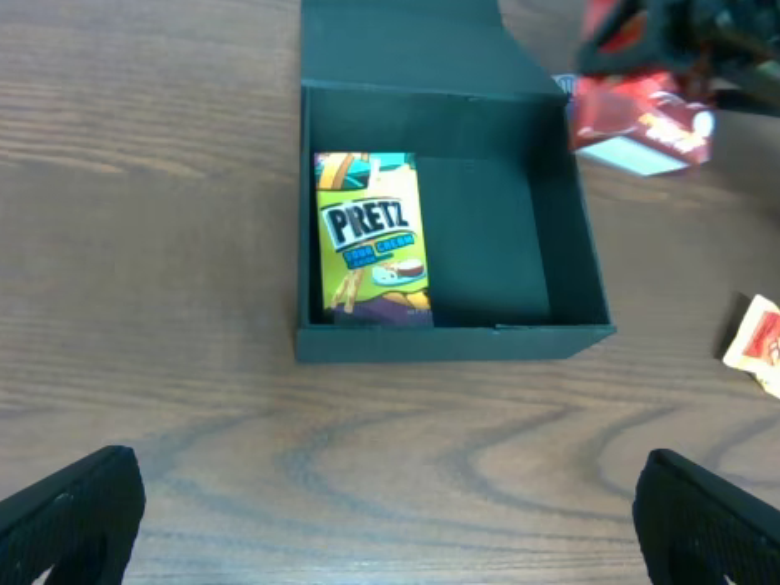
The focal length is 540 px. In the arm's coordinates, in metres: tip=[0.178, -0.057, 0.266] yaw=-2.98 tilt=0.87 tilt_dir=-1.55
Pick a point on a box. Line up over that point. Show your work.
Box: at (423, 85)
Spot straight below the gripper: (311, 506)
Gap right in the image ≈ 0.060 m
Gap up in the image ≈ 0.282 m
Image right, in the arm's axes = (cos(yaw), sin(yaw)) = (cos(-2.98), sin(-2.98)) = (-0.987, -0.161)
Image up, in the arm's axes = (-sin(yaw), cos(yaw)) = (0.161, -0.987)
Move = gap right * image right + gap up * image up = 0.060 * (-0.987, -0.161) + 0.282 * (0.161, -0.987) = (-0.014, -0.288) m
Target = tip + move = (0.178, -0.057) + (-0.014, -0.288) = (0.164, -0.345) m
Length of the move = sqrt((-0.014)^2 + (-0.288)^2) = 0.288 m
Lined up to begin with (within 0.02 m)? 0.288 >= 0.02, so no
